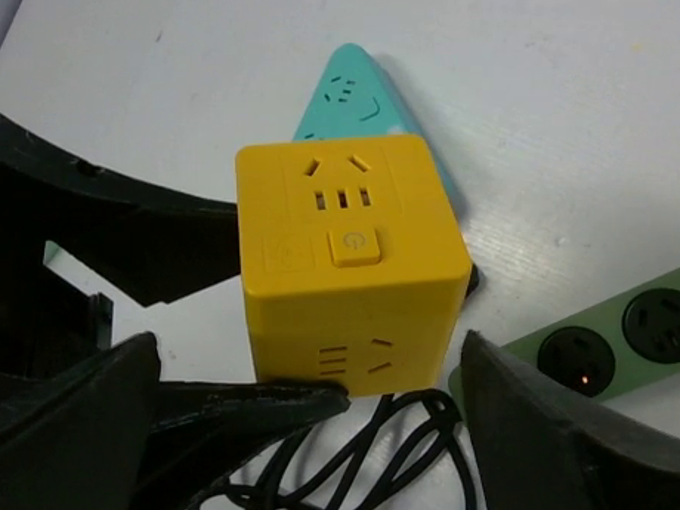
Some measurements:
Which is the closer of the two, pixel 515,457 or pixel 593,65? pixel 515,457
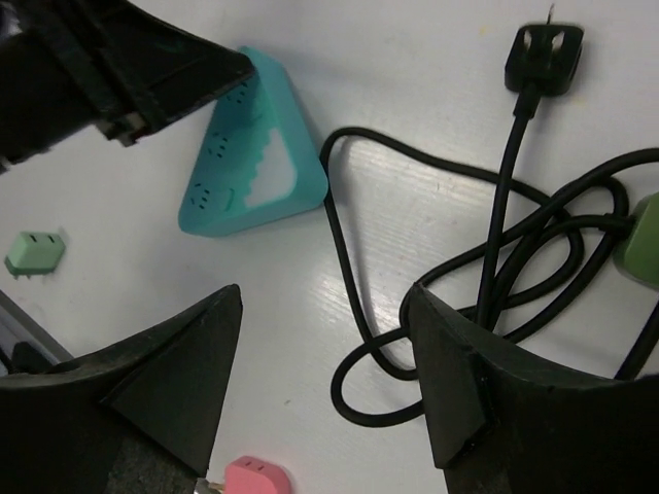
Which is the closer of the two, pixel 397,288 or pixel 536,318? pixel 536,318
